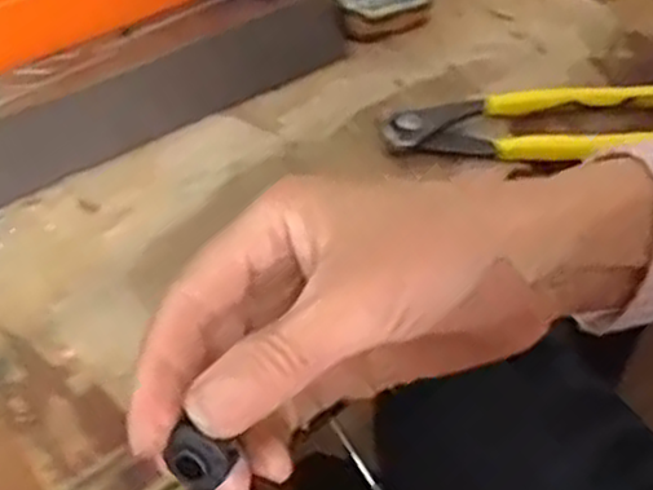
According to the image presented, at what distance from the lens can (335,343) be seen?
0.256 meters

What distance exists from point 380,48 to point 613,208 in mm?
274

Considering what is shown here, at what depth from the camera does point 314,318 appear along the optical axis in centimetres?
25.6

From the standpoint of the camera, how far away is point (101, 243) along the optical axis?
44.0cm

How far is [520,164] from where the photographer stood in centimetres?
48.9

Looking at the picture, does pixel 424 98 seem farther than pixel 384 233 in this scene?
Yes

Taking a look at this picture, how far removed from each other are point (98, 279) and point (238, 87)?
0.459 ft

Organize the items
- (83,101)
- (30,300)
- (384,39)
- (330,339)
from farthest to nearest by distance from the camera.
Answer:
1. (384,39)
2. (83,101)
3. (30,300)
4. (330,339)

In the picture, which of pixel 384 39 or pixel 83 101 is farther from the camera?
pixel 384 39

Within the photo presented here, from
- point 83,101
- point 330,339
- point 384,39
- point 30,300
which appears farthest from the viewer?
point 384,39

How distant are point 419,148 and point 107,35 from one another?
0.185m

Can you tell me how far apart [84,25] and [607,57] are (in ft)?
0.978

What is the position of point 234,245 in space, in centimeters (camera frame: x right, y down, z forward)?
(-2.7, 0.0, 27.2)

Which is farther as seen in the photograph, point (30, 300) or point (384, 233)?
point (30, 300)

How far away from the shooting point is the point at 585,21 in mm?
556

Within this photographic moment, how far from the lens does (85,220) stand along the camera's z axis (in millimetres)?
446

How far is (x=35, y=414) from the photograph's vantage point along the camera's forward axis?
1.261 feet

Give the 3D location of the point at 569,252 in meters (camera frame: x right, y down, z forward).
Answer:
(0.072, 0.002, 0.279)

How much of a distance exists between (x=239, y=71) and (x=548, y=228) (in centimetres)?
26.8

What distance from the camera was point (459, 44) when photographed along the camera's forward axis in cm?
54.5

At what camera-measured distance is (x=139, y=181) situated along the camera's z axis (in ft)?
1.516

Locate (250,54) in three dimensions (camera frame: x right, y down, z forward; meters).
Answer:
(-0.041, -0.102, 0.502)
